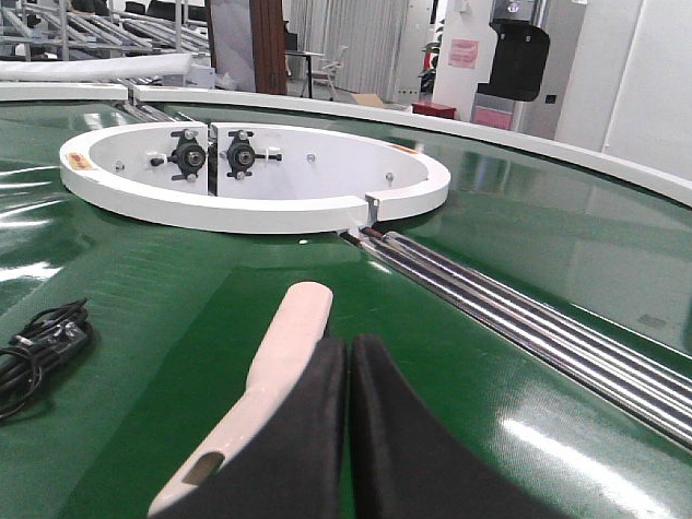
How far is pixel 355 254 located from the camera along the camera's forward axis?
2.164 feet

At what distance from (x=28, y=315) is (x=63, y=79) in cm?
168.0

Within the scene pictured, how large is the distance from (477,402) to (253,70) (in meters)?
1.980

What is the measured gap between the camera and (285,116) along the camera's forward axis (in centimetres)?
163.7

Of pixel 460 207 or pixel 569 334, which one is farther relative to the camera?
pixel 460 207

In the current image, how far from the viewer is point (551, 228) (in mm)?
856

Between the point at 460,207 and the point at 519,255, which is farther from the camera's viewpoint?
the point at 460,207

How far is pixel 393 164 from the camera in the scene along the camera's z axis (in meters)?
1.111

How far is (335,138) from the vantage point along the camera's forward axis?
3.906ft

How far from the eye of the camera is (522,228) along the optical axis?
2.756ft

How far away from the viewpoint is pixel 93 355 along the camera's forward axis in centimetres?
42.0

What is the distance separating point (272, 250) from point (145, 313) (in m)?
0.189

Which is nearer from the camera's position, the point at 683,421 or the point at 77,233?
the point at 683,421

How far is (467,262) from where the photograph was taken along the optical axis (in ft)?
2.250

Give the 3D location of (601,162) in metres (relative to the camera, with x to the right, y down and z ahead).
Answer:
(0.618, -0.236, 1.310)

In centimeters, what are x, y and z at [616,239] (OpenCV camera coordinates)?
(41.5, -3.1, 83.7)

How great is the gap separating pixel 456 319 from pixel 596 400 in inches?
5.60

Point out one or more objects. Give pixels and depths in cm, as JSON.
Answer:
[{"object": "broom", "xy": [288, 338], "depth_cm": 35.9}]
